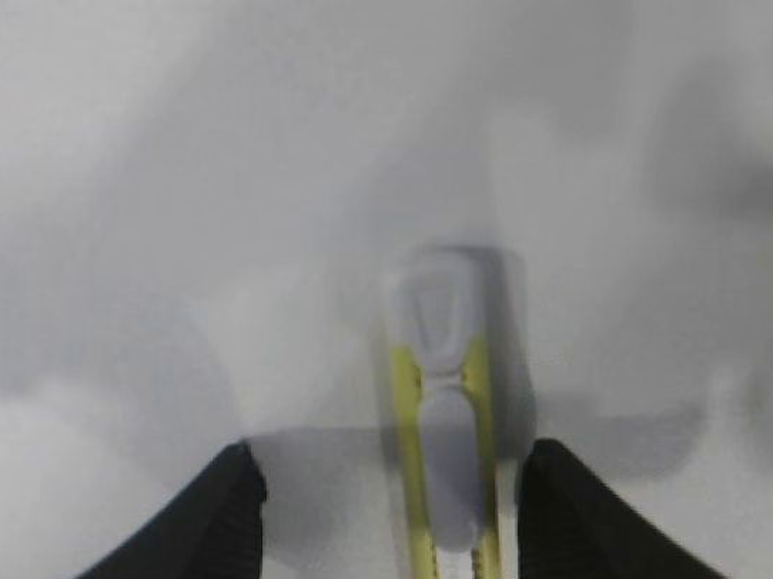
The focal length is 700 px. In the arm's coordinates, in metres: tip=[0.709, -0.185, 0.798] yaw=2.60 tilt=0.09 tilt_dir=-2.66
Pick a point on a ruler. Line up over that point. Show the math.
Ruler: pixel (434, 293)
Where the gripper would land: (387, 462)
Error right in the image ≈ 0.006 m
Error up in the image ≈ 0.034 m
Image right, in the arm's axes = (cos(yaw), sin(yaw)) = (cos(2.60), sin(2.60)) = (-0.857, 0.516)
Image up, in the arm's axes = (-sin(yaw), cos(yaw)) = (-0.516, -0.857)
Move = error right × image right + error up × image up = 0.006 × (-0.857, 0.516) + 0.034 × (-0.516, -0.857) = (-0.023, -0.026) m
Goal = tip + move = (0.709, -0.185) + (-0.023, -0.026) = (0.686, -0.211) m
Distance to move = √((-0.023)² + (-0.026)²) = 0.035 m
Already lined up (within 0.02 m)? 0.035 ≥ 0.02, so no
